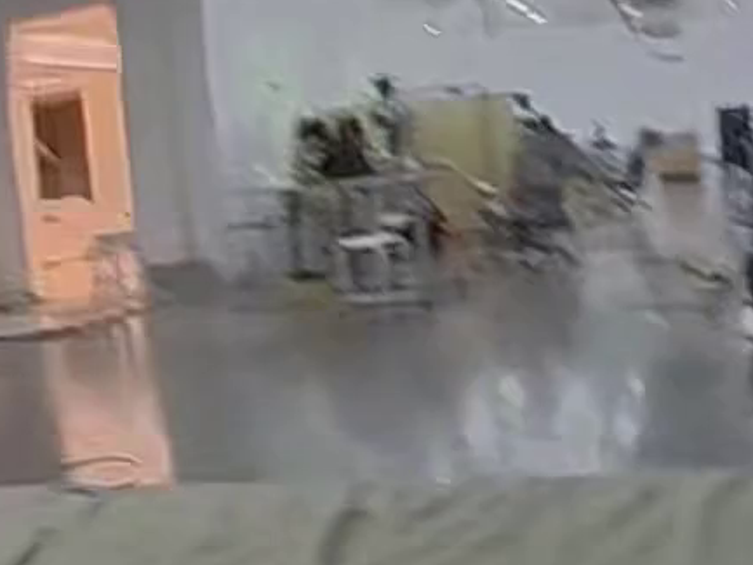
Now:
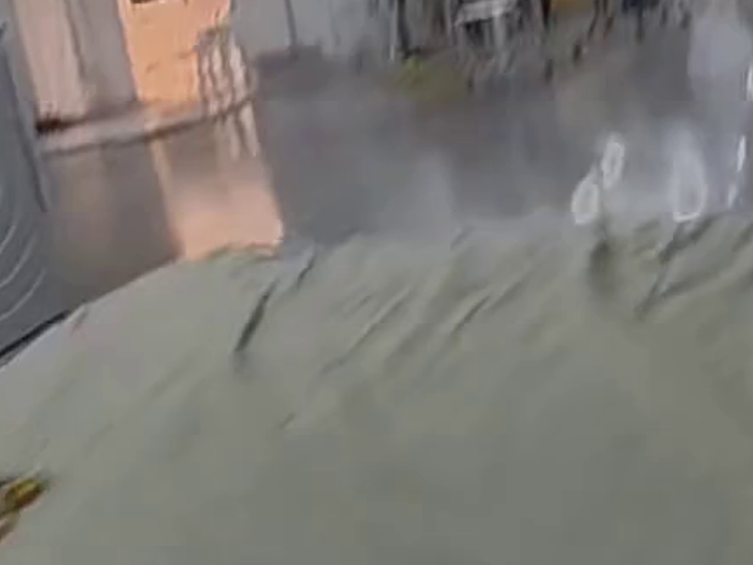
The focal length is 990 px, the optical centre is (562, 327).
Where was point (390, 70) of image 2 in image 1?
[278, 291]
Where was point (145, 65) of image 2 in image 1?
[44, 262]
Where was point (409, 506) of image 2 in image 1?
out of view
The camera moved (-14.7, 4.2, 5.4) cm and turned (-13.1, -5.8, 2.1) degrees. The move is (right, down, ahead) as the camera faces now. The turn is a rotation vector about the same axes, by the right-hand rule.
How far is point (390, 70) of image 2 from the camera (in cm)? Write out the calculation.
Same point in image 1: (278, 291)
Lens distortion: too large to triangulate
Depth: about 632.3 cm
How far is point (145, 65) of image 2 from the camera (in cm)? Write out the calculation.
Same point in image 1: (44, 262)
Lens distortion: too large to triangulate
Depth: about 687.9 cm
